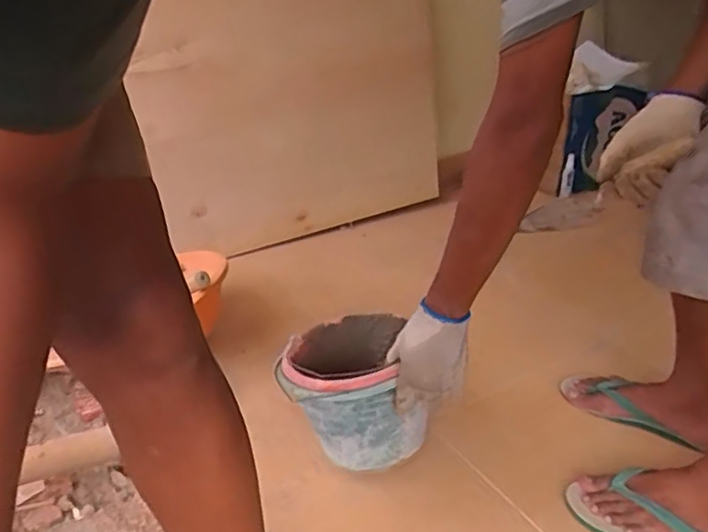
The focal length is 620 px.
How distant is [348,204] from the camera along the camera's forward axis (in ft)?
6.052

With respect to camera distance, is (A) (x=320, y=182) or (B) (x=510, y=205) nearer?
(B) (x=510, y=205)

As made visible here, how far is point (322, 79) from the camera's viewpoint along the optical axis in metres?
1.768

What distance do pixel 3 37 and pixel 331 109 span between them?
1.631m

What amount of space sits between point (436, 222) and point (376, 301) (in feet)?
0.870

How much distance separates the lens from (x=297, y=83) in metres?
1.749

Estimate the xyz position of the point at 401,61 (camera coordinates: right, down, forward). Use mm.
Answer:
(132, -572, 1751)

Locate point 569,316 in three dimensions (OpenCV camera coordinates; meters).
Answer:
(0.509, 0.120, 1.470)

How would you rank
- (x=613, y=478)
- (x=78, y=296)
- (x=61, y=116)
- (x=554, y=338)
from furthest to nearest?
(x=554, y=338)
(x=613, y=478)
(x=78, y=296)
(x=61, y=116)

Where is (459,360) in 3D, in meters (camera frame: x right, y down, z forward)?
(0.141, 0.125, 0.828)

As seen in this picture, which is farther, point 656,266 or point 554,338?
point 554,338

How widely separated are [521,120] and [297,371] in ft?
1.533

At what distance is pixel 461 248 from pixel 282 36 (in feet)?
3.634

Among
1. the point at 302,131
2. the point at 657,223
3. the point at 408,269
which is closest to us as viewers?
the point at 657,223

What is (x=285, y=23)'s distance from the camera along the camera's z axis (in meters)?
1.639

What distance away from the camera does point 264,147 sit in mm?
1774

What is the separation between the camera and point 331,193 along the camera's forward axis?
1824 mm

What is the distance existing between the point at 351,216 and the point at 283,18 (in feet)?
1.862

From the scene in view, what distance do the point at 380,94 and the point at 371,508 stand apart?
4.107ft

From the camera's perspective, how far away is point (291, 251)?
1697mm

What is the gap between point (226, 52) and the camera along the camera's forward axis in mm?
1641

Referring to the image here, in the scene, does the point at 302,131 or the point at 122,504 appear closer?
the point at 122,504

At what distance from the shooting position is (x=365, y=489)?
0.979 metres
